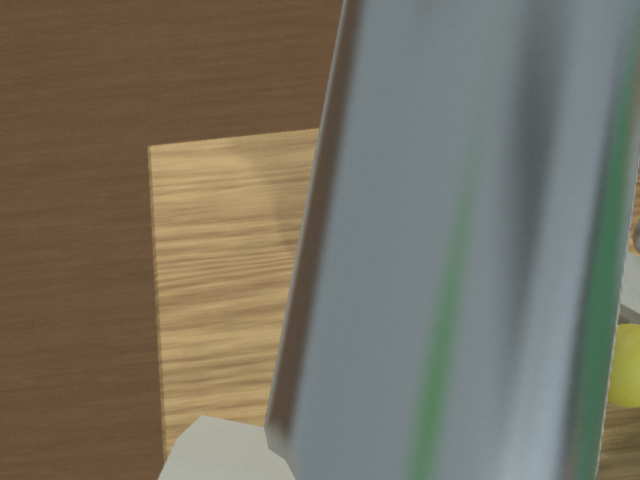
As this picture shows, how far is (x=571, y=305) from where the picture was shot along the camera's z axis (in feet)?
0.58

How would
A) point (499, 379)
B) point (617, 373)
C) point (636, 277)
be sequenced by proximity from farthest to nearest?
point (636, 277) → point (617, 373) → point (499, 379)

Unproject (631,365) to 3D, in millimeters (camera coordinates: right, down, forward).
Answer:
(154, 62, 540)

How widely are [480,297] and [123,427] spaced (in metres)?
1.47

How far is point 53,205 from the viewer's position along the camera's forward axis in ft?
5.93

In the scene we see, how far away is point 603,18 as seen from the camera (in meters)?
0.18

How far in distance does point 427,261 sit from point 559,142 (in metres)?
0.03

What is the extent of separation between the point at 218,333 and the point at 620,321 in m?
0.21

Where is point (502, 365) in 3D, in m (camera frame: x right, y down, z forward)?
(0.029, 0.020, 0.171)

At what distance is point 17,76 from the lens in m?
1.97

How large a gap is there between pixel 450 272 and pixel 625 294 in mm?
423

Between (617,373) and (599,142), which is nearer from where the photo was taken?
(599,142)

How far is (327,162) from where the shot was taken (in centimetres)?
19.3

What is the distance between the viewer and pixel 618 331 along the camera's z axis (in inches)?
21.74

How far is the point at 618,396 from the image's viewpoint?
0.55 meters

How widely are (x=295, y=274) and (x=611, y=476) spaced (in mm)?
398

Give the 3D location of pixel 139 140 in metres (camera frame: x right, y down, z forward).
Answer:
(-0.311, -0.171, 1.883)

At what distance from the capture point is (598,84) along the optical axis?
0.599 feet

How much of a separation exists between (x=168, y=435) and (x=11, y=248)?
1.27m

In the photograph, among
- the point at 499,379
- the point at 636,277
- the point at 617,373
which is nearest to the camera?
the point at 499,379

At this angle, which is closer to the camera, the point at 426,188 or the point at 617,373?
the point at 426,188

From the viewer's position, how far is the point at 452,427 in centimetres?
16.9
